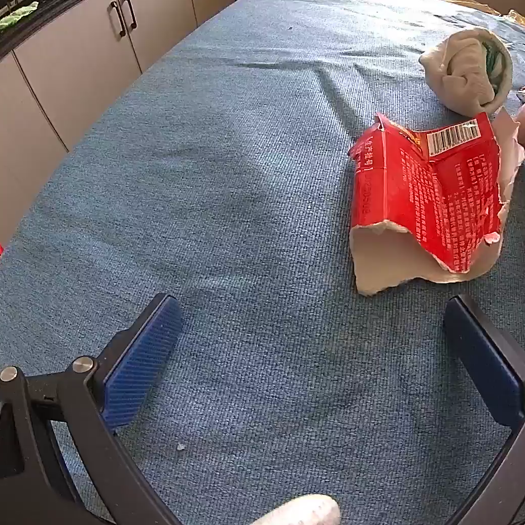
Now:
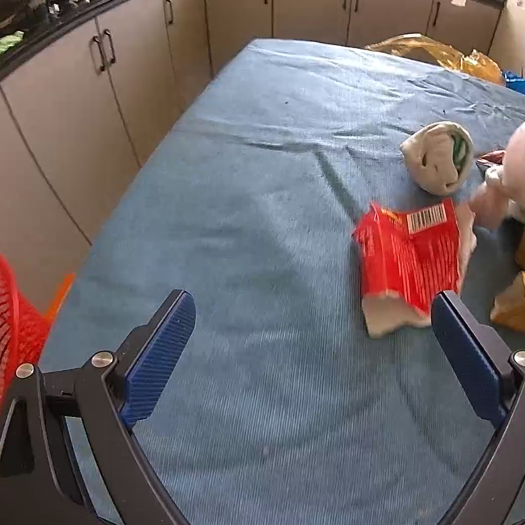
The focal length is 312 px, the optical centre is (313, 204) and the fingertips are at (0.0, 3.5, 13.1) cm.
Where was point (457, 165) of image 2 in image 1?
[493, 83]
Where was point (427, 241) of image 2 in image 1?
[454, 165]
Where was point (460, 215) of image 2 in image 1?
[500, 128]
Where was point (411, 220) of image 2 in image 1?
[432, 141]
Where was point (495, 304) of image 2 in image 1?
out of view
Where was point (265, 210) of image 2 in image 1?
[239, 126]
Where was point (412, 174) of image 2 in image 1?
[435, 93]
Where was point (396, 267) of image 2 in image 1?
[405, 192]
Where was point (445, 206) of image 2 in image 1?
[478, 120]
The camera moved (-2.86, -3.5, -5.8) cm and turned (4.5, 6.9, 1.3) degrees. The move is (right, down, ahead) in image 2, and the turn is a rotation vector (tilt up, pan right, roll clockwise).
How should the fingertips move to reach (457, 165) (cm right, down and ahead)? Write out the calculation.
Same point in image 1: (493, 83)
Lens distortion: too large to triangulate
Depth by eye ≈ 24.5 cm
Right of the camera ≈ 12.4 cm
Down from the camera ≈ -3.3 cm
From the fingertips = (right, down, depth) − fingertips = (12.4, -3.3, 24.5) − (0.0, 3.5, 13.1) = (12.4, -6.8, 11.4) cm
Would closing now pinch that exact spot? no
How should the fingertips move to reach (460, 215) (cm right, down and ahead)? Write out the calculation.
Same point in image 1: (500, 128)
Lens distortion: too large to triangulate
Depth by eye ≈ 19.8 cm
Right of the camera ≈ 10.2 cm
Down from the camera ≈ 0.7 cm
From the fingertips = (right, down, depth) − fingertips = (10.2, 0.7, 19.8) − (0.0, 3.5, 13.1) = (10.2, -2.8, 6.7) cm
Would closing now pinch that exact spot? no
